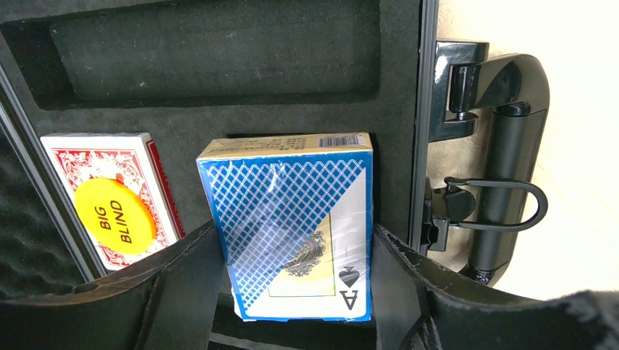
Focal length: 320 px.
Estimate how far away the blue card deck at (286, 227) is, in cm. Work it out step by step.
True size ≈ 6.1 cm
Edge pixels: (217, 227), (371, 227)
Size in the image = 371 − 217 = 154 px
Distance = focal length × true size / size in the image = 320 × 6.1 / 154 = 12.7 cm
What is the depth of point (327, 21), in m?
0.127
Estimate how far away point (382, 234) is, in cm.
12.1
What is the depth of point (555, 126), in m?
0.155
